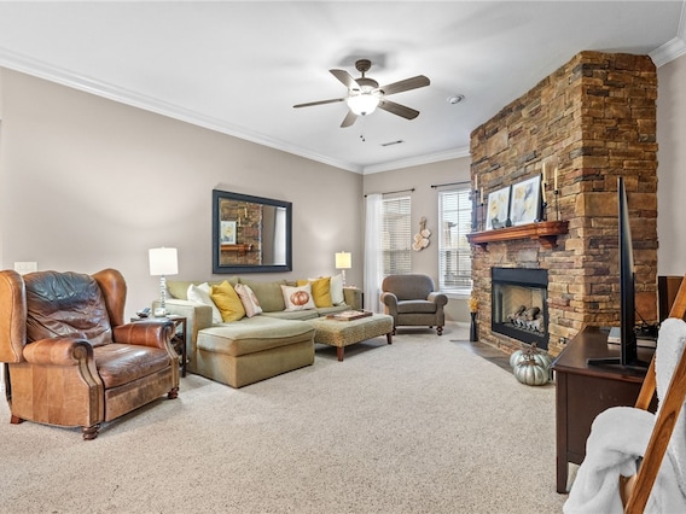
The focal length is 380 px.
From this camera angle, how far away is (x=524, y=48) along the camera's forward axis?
3232mm

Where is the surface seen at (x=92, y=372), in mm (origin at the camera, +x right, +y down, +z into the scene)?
(-1589, 731, 2402)

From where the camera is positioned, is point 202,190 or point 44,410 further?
point 202,190

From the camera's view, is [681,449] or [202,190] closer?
[681,449]

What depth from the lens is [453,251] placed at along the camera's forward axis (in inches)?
250

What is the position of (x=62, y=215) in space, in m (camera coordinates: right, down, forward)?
(-2.65, -0.39, 3.56)

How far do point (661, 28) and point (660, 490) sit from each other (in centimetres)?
345

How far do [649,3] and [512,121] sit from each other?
5.68ft

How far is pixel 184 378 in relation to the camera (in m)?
3.58

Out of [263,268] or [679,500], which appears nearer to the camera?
[679,500]

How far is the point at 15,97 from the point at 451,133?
485 cm

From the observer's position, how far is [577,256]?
3.33 metres

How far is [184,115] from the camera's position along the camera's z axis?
4488 mm

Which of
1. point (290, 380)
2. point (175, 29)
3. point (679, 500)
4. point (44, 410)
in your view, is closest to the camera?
point (679, 500)

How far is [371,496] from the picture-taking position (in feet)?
5.77

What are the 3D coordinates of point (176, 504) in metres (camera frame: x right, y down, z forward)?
(-0.74, 1.10, 1.69)

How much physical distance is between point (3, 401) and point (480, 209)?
5.30 m

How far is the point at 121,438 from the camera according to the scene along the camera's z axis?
2.33 metres

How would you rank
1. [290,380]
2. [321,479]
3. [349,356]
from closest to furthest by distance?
[321,479] < [290,380] < [349,356]

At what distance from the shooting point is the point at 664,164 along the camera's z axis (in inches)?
128

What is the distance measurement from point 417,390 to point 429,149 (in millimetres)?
4173

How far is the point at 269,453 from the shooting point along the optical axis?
2.16 meters

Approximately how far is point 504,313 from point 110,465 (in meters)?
4.28
